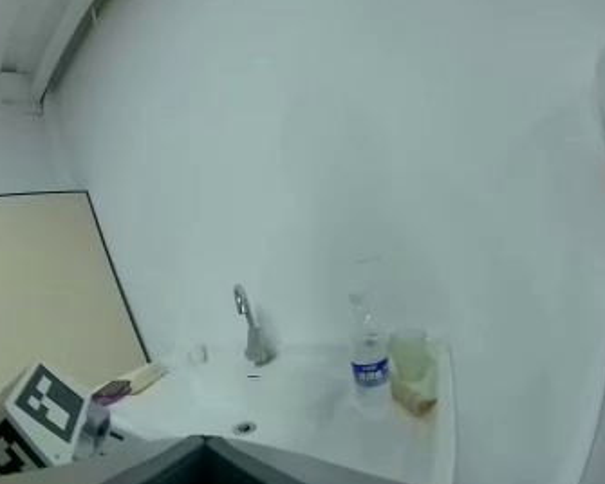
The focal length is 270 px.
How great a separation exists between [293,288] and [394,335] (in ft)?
1.041

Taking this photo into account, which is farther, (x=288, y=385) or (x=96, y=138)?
(x=96, y=138)

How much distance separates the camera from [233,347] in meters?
0.909

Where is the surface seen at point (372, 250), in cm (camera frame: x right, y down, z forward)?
(17.7, 1.8, 71.5)

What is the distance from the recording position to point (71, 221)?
1.097 metres

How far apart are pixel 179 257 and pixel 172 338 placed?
0.387m

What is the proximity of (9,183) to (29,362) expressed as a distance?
114.3 centimetres

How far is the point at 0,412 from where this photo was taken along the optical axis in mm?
77

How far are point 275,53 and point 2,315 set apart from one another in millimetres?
1412

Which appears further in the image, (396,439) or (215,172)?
(215,172)

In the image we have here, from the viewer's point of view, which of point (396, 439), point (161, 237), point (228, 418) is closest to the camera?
point (396, 439)

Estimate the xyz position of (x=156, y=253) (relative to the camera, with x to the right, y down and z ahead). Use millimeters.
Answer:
(-609, 31, 1043)

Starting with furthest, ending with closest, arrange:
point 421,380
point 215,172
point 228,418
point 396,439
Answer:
point 215,172, point 228,418, point 421,380, point 396,439

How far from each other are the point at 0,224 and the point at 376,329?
1529 millimetres

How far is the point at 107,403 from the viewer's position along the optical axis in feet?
1.905

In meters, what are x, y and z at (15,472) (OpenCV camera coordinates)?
(-0.182, 0.149, 0.071)

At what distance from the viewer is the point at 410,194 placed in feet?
2.205

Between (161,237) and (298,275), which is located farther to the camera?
(161,237)

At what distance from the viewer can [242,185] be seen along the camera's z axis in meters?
0.852

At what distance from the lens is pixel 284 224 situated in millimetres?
806

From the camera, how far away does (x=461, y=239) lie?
0.631 meters

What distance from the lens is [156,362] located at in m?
0.912

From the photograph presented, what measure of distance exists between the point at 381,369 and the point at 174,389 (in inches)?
27.29
